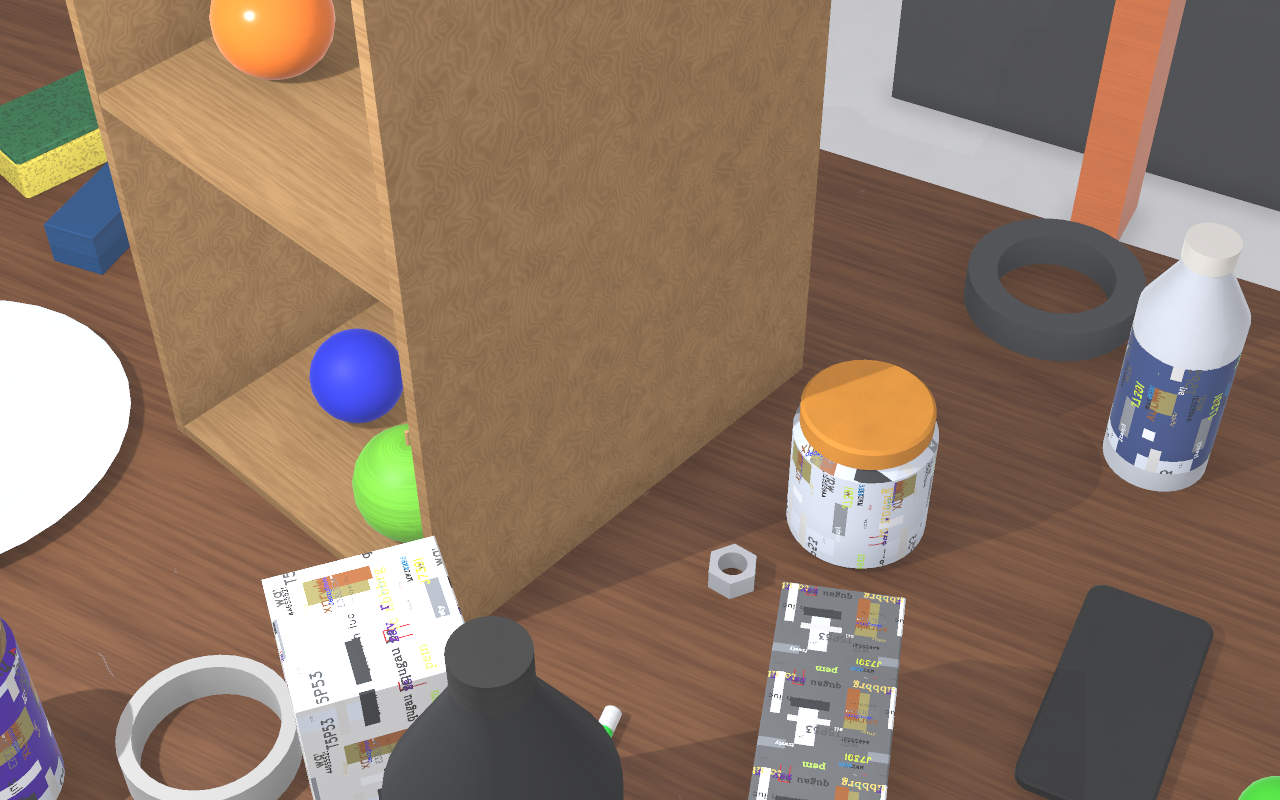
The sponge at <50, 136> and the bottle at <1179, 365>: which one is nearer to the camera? the bottle
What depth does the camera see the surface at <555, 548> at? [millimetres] 1037 millimetres
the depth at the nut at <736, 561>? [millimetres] 1037 millimetres
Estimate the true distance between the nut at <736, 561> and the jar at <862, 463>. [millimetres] 105 millimetres
